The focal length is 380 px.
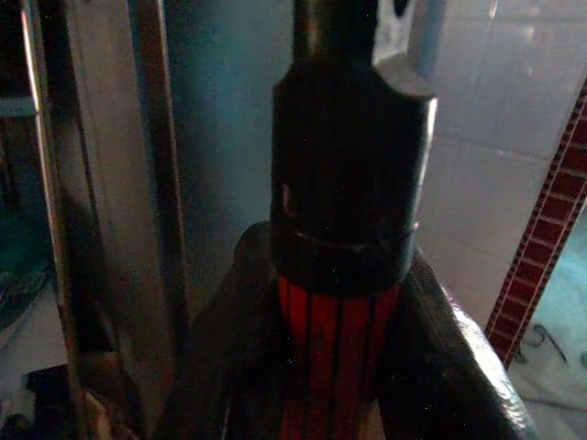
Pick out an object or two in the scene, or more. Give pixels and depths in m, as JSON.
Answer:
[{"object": "ribbed red handle", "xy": [337, 345], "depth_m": 0.061}]

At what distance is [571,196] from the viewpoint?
65.2 cm

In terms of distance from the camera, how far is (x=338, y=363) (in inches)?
2.48

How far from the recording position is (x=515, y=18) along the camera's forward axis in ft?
2.137

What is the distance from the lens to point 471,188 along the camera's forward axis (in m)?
0.776

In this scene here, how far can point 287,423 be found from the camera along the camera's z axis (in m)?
0.072

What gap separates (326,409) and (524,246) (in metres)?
0.793

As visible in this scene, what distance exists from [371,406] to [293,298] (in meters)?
0.028

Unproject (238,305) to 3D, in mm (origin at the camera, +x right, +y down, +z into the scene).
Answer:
(-9, 14, 60)

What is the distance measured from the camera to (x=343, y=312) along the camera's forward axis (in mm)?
59

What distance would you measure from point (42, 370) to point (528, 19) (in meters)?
0.954

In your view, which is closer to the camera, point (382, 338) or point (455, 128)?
point (382, 338)

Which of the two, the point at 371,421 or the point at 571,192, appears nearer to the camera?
the point at 371,421

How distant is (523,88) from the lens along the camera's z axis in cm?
67.0

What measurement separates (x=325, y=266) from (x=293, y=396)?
0.029 m

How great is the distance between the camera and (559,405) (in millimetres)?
969

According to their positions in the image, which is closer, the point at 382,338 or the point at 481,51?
the point at 382,338

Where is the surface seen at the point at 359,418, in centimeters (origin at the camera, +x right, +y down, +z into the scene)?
(1.2, 3.8, 7.0)
